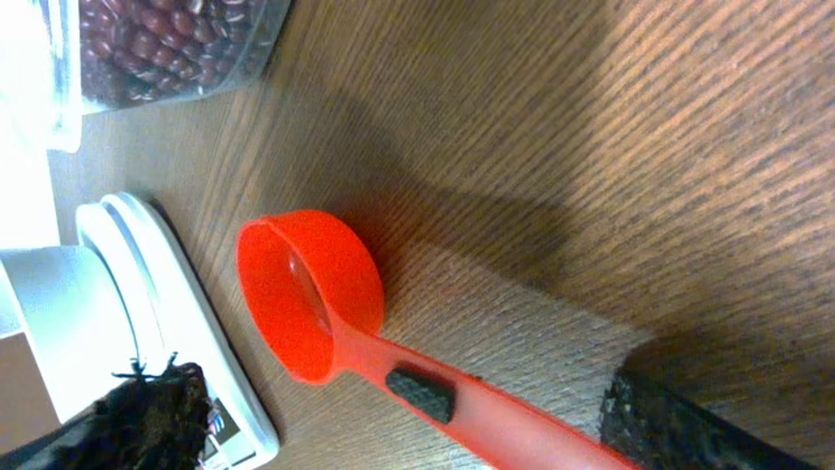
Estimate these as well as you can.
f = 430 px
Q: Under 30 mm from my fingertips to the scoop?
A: No.
